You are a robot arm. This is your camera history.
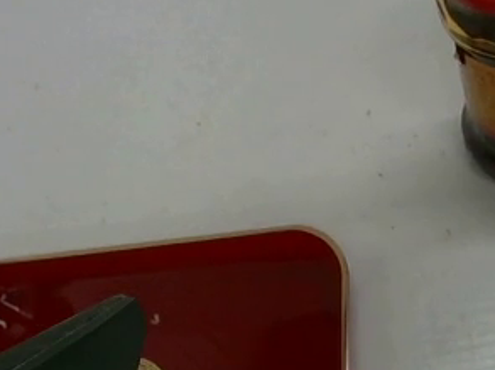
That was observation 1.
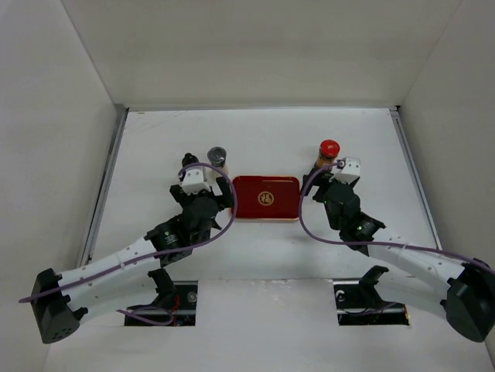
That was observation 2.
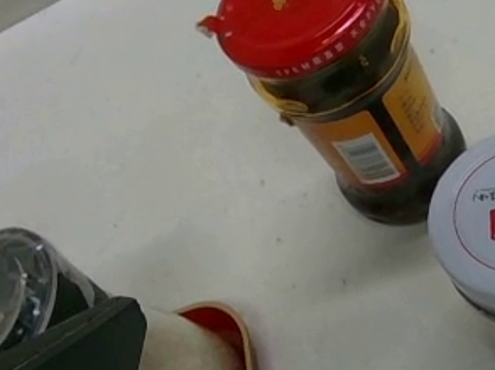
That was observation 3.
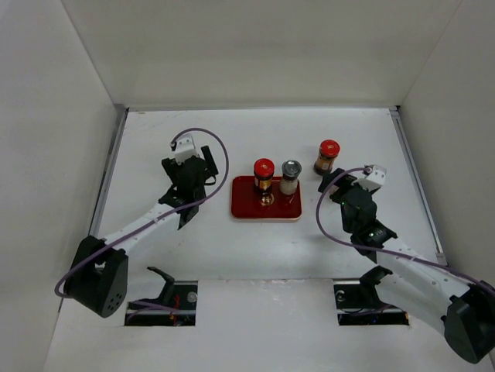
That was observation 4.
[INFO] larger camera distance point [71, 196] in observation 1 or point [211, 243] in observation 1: point [71, 196] in observation 1
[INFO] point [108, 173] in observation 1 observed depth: 41.2 cm
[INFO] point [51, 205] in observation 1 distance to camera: 41.7 cm
